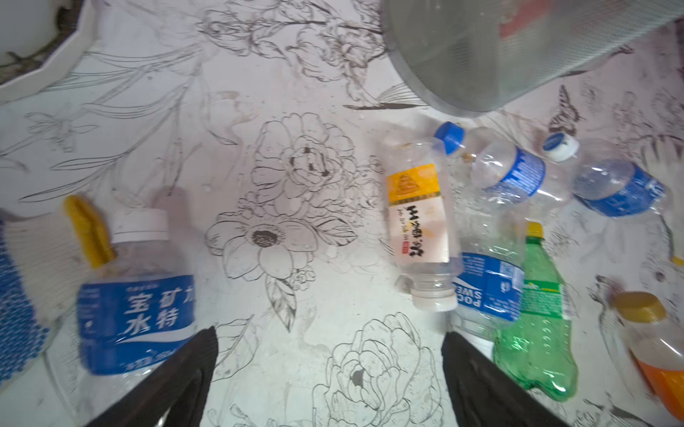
**If you cut the photo in half but wanted to keep the green bottle seen at (536, 321), which half would you throw away, right or left?**
left

**If the gripper visits the green bottle seen at (536, 321) and then comes home, is the homeward part of the trip rightward as seen from the wrist camera?**
no

